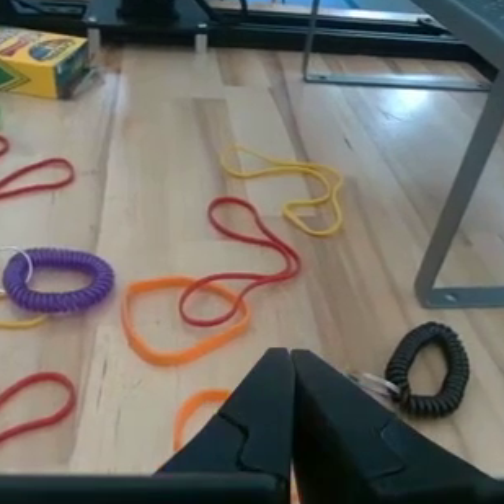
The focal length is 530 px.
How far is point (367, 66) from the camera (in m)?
0.56
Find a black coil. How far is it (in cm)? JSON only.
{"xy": [431, 406], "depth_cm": 22.8}
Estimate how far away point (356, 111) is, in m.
0.47
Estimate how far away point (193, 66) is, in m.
0.52
